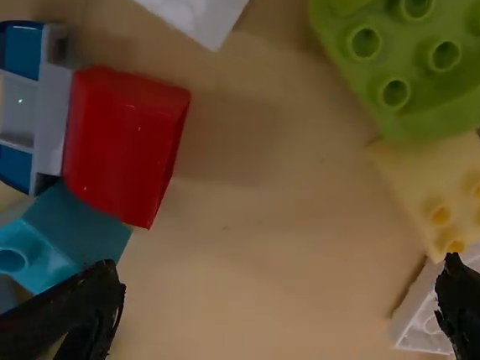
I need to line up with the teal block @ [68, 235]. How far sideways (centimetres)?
Left: 6.0 centimetres.

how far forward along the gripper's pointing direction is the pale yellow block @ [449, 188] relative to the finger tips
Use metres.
~0.023 metres.

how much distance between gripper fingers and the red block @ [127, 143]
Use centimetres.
~5.6 centimetres.

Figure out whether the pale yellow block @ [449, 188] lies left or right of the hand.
Right.

